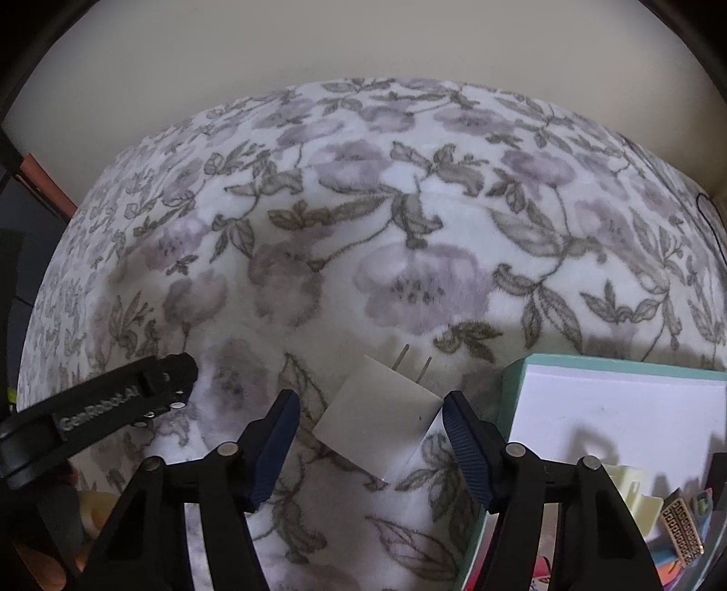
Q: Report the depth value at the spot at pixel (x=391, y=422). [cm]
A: 10.8 cm
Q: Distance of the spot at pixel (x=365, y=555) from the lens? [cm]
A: 10.6 cm
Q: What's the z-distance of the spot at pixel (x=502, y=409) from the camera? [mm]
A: 114 mm
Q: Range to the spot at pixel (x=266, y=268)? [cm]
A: 16.9 cm
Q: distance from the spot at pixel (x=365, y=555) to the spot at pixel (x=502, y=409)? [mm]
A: 102 mm
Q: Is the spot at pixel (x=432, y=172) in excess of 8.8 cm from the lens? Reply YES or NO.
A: YES
